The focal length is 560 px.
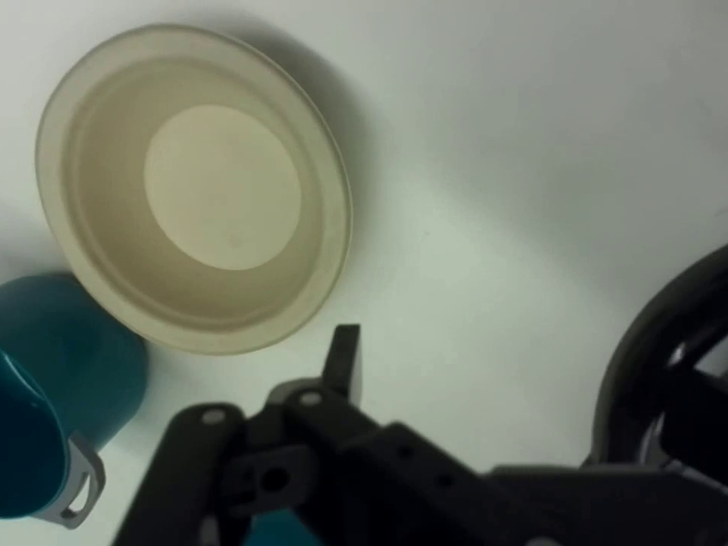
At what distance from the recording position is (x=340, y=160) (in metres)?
0.243

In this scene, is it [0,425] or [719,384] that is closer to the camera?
[719,384]

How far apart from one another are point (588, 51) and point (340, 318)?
18.1cm

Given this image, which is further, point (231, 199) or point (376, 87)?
point (231, 199)

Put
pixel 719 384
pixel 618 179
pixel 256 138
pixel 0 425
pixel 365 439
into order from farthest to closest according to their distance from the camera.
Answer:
1. pixel 0 425
2. pixel 256 138
3. pixel 618 179
4. pixel 719 384
5. pixel 365 439

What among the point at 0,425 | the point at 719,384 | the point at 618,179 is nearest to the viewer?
the point at 719,384

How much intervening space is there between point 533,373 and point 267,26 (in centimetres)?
22.2

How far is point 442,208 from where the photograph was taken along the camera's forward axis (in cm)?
27.7

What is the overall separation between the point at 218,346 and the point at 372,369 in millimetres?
86

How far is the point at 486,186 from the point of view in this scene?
0.269m

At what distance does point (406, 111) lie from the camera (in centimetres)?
26.6

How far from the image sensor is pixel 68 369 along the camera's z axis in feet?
0.940

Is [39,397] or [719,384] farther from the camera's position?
[39,397]

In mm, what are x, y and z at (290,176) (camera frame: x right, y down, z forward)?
(-38, -50, 288)

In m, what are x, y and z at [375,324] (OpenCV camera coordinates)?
(0.007, 0.028, 0.308)

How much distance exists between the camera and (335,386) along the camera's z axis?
125 mm

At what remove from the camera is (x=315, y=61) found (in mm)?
267

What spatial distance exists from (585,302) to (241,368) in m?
0.200

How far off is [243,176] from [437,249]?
10.8cm

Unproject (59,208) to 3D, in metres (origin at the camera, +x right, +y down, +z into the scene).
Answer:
(-0.150, -0.032, 0.284)

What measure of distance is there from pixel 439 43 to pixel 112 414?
25.4 centimetres

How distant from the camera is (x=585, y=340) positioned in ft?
0.935

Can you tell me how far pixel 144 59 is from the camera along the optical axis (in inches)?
9.82
